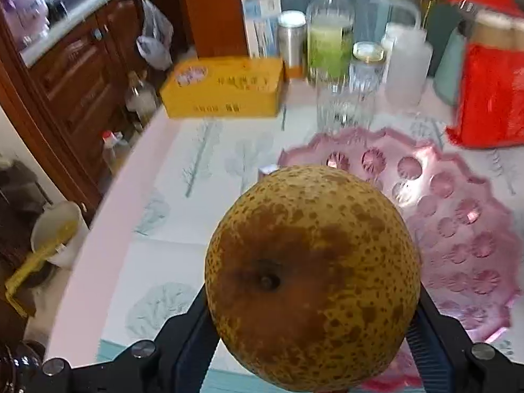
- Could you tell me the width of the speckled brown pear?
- About 60mm.
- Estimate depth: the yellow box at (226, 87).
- 452mm, roughly.
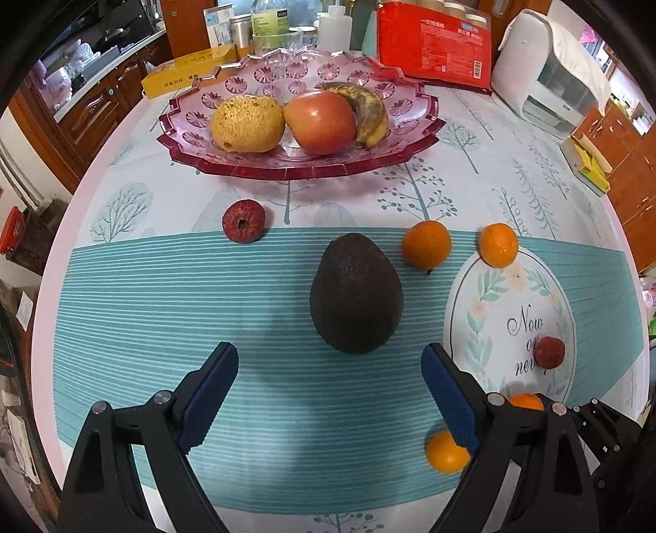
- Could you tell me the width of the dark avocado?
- About 55mm.
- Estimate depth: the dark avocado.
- 132mm, roughly.
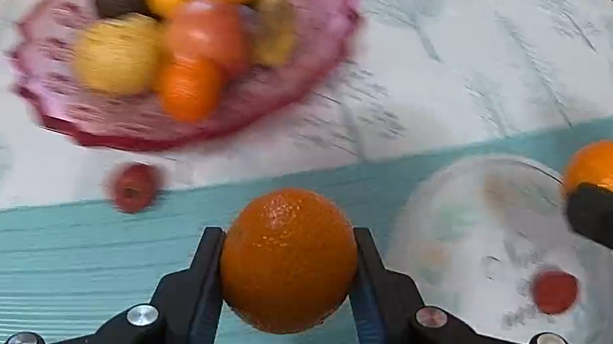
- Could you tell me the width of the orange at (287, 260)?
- About 34mm.
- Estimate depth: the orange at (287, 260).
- 94mm, roughly.
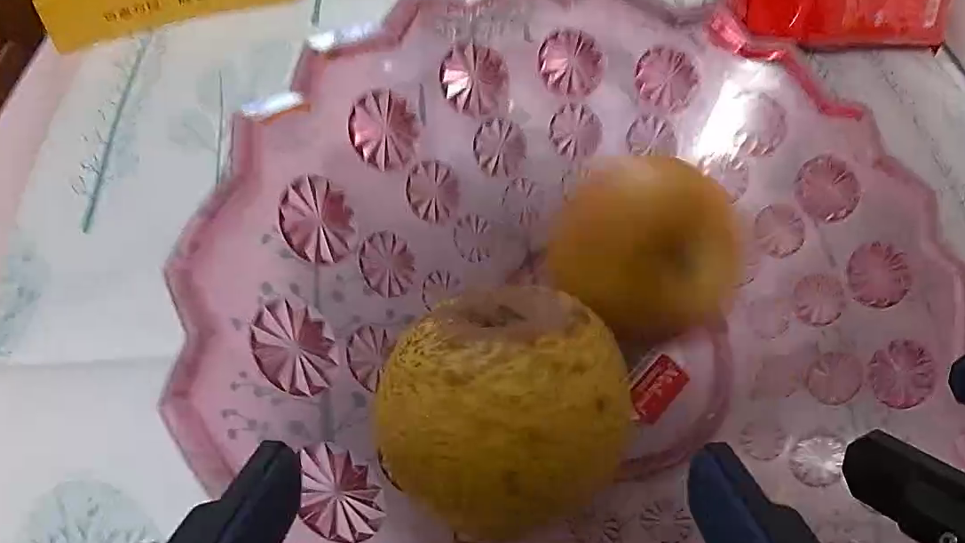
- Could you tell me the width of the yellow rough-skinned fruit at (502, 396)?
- About 65mm.
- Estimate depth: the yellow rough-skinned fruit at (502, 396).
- 122mm, roughly.
